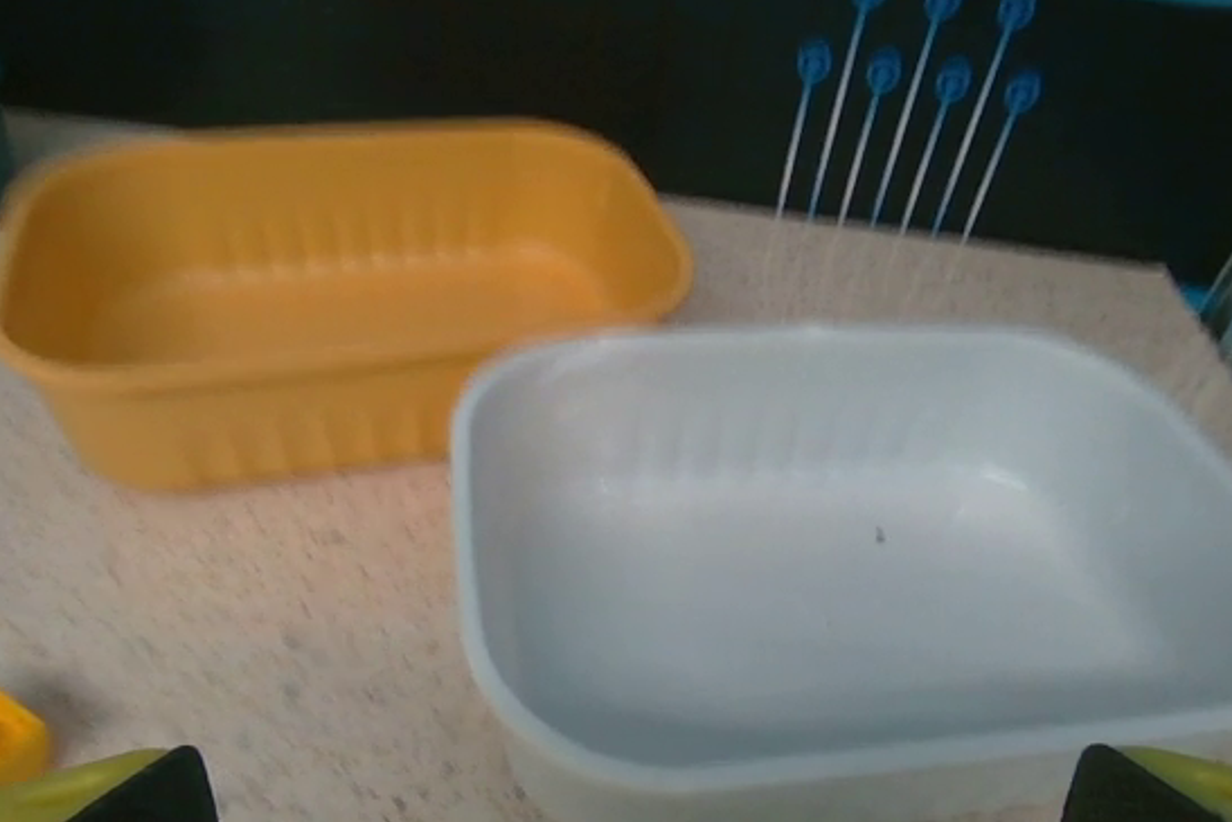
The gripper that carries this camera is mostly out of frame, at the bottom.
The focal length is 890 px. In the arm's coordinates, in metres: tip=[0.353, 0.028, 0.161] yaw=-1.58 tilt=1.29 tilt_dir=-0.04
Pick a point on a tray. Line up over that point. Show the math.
Tray: pixel (228, 305)
Where the gripper would land: below the image
Error right in the image ≈ -0.168 m
Error up in the image ≈ 0.292 m
Image right, in the arm's axes = (cos(yaw), sin(yaw)) = (cos(-1.58), sin(-1.58)) = (-0.009, -1.000)
Image up, in the arm's axes = (-sin(yaw), cos(yaw)) = (1.000, -0.009)
Move = error right × image right + error up × image up = -0.168 × (-0.009, -1.000) + 0.292 × (1.000, -0.009) = (0.294, 0.165) m
New position = tip + move = (0.353, 0.028) + (0.294, 0.165) = (0.647, 0.193) m
Length of the move = √(0.294² + 0.165²) = 0.337 m
Lined up already (within 0.02 m)? 0.337 ≥ 0.02, so no
